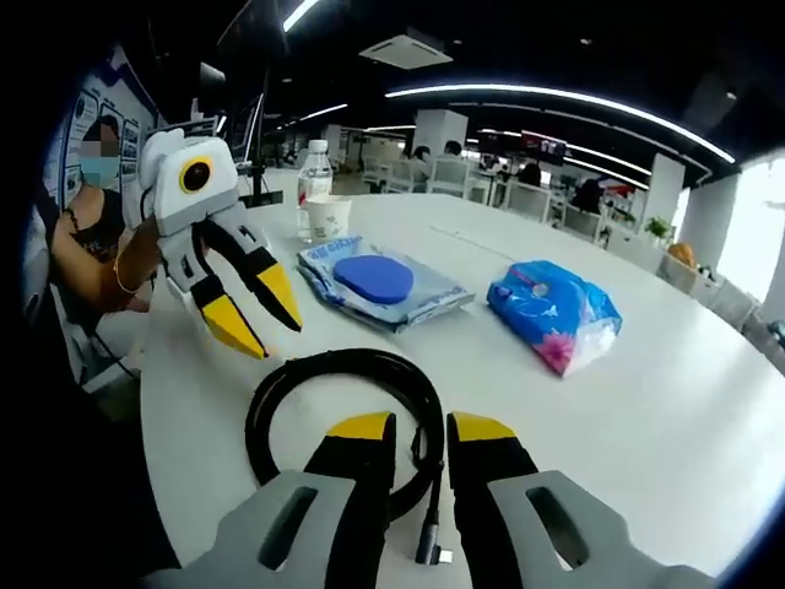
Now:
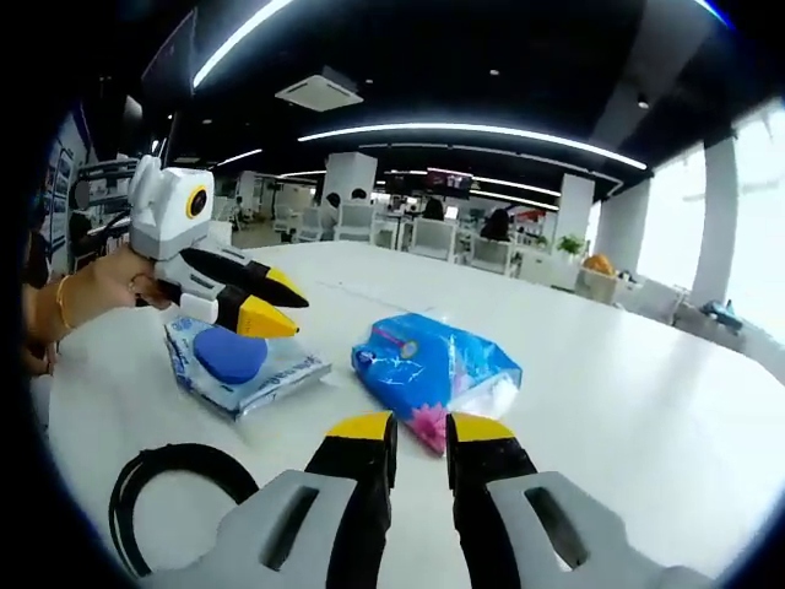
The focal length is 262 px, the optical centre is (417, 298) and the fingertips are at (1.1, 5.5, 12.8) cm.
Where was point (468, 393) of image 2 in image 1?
[589, 326]
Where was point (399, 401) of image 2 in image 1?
[531, 329]
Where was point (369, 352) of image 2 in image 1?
[507, 288]
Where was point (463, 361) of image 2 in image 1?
[586, 302]
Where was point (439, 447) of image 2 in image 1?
[561, 367]
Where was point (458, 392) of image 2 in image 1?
[583, 323]
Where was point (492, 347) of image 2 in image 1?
[604, 298]
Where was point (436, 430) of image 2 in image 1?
[562, 352]
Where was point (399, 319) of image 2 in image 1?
[532, 264]
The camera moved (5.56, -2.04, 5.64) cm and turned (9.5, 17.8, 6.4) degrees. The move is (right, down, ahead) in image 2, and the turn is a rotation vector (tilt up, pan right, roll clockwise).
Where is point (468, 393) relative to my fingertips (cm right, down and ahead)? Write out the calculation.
In image 1: (589, 326)
Lens distortion: too large to triangulate
Depth ≈ 18.0 cm
Right of the camera ≈ 3.8 cm
Down from the camera ≈ 6.9 cm
From the fingertips = (right, down, depth) - fingertips = (3.8, 6.9, 18.0) - (1.1, 5.5, 12.8) = (2.7, 1.4, 5.2) cm
If I closed now, would that point be between the fingertips? no
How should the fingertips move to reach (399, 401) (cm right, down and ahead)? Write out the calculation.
In image 1: (531, 329)
Lens distortion: too large to triangulate
Depth ≈ 20.0 cm
Right of the camera ≈ -1.5 cm
Down from the camera ≈ 8.4 cm
From the fingertips = (right, down, depth) - fingertips = (-1.5, 8.4, 20.0) - (1.1, 5.5, 12.8) = (-2.6, 2.9, 7.2) cm
If I closed now, would that point be between the fingertips? no
